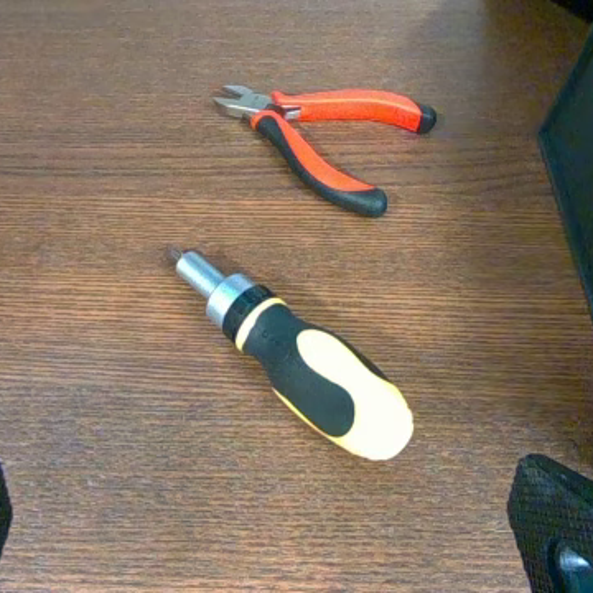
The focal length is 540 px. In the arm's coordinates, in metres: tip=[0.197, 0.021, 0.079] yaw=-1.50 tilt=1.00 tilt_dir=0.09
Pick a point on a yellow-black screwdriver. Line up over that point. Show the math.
Yellow-black screwdriver: at (303, 363)
Spot straight below the gripper: (269, 548)
Offset right in the picture ~ 0.012 m
Offset up in the picture ~ 0.053 m
Picture right, in the arm's axes = (cos(yaw), sin(yaw)) = (cos(-1.50), sin(-1.50)) = (0.071, -0.997)
Picture up, in the arm's axes = (-sin(yaw), cos(yaw)) = (0.997, 0.071)
Move = offset right * picture right + offset up * picture up = 0.012 * (0.071, -0.997) + 0.053 * (0.997, 0.071) = (0.054, -0.008) m
Goal = tip + move = (0.197, 0.021) + (0.054, -0.008) = (0.251, 0.013) m
Distance to move = sqrt(0.054**2 + (-0.008)**2) = 0.055 m
Lined up already (within 0.02 m)? 0.055 >= 0.02, so no
